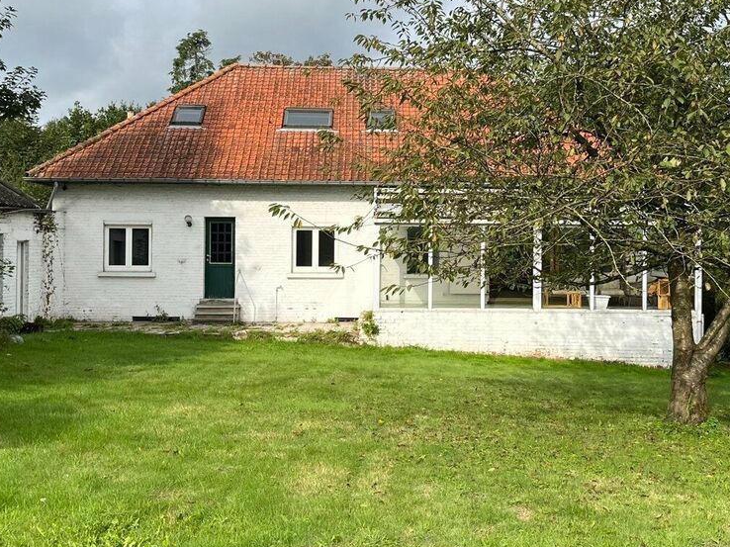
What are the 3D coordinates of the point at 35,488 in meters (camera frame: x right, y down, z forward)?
(-2.37, 1.54, 5.97)

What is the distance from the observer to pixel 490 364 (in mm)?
14871

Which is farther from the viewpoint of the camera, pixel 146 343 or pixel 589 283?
pixel 146 343

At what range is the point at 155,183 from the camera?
1894 centimetres

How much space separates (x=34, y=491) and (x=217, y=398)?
13.6 ft

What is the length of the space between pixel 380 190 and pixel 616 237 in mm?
2779

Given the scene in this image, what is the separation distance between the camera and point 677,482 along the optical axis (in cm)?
653

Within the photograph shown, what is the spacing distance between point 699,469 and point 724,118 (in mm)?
3080

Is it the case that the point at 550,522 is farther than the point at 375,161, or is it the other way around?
the point at 375,161

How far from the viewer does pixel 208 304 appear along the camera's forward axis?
61.9ft

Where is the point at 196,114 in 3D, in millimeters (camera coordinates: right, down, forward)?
(-4331, -4108, 20744)

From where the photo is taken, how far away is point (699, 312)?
15.9m

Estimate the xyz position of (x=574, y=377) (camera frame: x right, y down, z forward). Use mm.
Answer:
(3609, 1790, 13662)

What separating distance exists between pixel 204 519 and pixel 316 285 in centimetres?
1367

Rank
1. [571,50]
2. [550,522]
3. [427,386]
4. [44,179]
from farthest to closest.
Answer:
[44,179] → [427,386] → [571,50] → [550,522]

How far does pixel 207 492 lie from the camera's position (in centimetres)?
601

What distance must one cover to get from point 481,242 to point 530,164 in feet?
2.73

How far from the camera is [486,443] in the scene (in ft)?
25.9

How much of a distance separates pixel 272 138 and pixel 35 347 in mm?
7970

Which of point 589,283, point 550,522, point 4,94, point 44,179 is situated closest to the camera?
point 550,522

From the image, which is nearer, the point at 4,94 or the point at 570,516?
the point at 570,516

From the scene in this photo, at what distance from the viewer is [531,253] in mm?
8058

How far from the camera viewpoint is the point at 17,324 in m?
16.2
